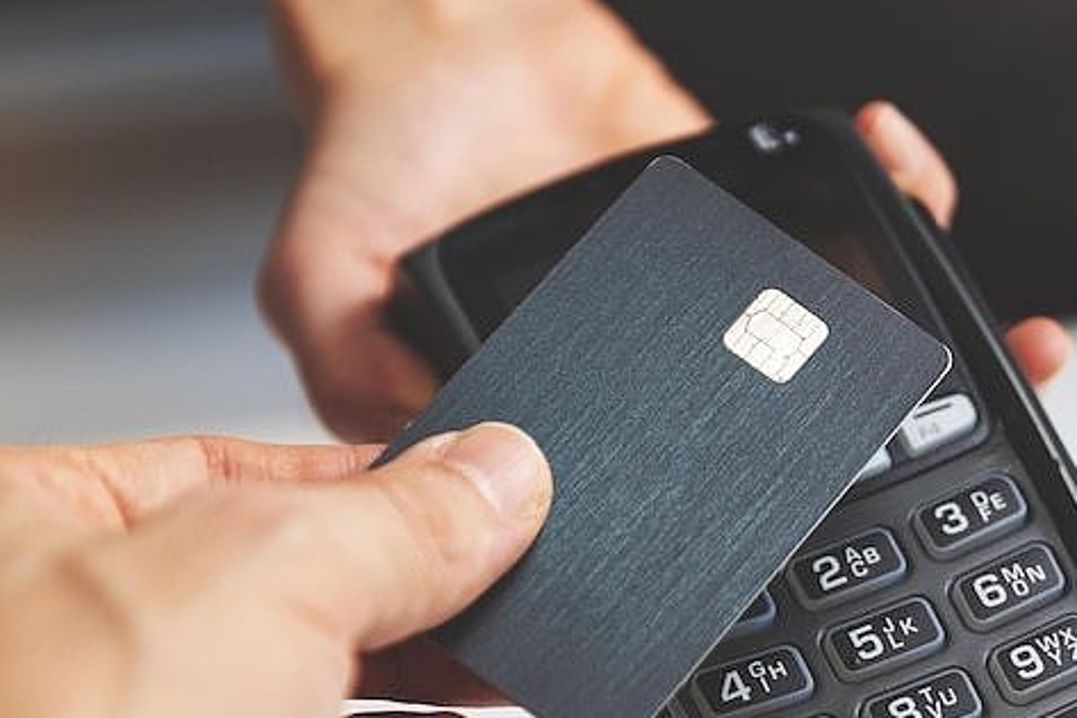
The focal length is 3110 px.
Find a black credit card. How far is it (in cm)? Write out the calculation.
Location: (668, 445)
Opposite edges: (536, 714), (777, 231)
Apparent span = sqrt((777 - 536)**2 + (714 - 231)**2) = 540 px
Actual span ~ 8.5 cm
Depth = focal length * actual span / apparent span = 3110 * 8.5 / 540 = 49.0 cm
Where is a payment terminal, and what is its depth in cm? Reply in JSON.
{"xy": [909, 666], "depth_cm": 52.3}
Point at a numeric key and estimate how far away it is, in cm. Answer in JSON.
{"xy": [923, 710], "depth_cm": 51.9}
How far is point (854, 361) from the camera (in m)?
0.496
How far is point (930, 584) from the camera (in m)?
0.528
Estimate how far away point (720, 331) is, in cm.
49.8
